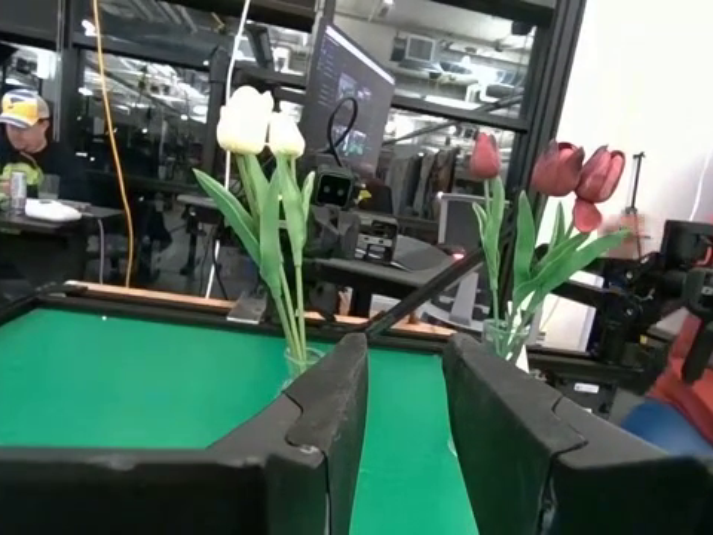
1. I need to know: is the point at x=682, y=37 over 7.3 meters from the camera? Yes or no?
No.
2. Distance of the point at x=180, y=299 from camera < 2 meters? Yes or no?
Yes.
3. Tell me the distance between the camera and the point at x=440, y=256. Roughly is fine.
1.4 meters or so.
